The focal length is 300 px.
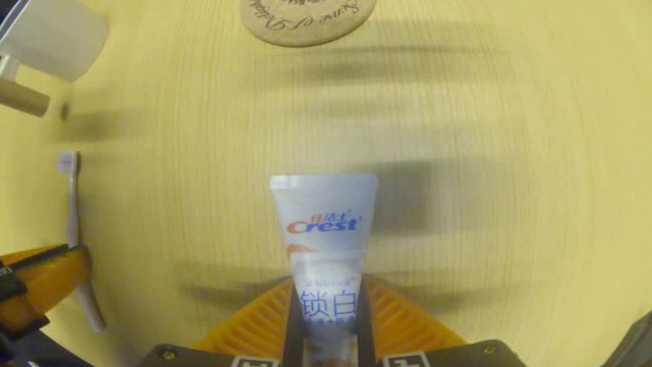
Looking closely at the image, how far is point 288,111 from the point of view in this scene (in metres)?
0.16

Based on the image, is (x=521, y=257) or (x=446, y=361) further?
(x=521, y=257)

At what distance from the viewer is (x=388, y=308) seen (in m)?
0.12

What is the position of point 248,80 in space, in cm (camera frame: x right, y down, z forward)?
(-4.7, -7.0, 16.1)

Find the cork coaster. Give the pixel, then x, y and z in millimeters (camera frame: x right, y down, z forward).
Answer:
(308, 1), at (-12, -136, 157)

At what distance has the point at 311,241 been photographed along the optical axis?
120mm

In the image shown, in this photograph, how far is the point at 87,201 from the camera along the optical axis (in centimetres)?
17.5

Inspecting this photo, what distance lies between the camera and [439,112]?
0.15 m

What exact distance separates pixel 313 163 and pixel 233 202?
0.05 meters

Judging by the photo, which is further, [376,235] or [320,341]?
[376,235]

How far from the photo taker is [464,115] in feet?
0.48

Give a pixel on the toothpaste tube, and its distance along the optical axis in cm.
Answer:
(325, 249), 12.1 cm

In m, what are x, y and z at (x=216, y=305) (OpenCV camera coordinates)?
(-0.068, 0.088, 0.160)

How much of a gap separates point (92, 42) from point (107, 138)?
4.20 inches

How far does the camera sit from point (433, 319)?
0.338 ft

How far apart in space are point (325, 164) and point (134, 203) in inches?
5.31

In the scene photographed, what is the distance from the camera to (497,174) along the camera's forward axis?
0.14 metres

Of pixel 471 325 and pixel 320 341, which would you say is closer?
pixel 320 341

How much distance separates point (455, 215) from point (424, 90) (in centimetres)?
8.0
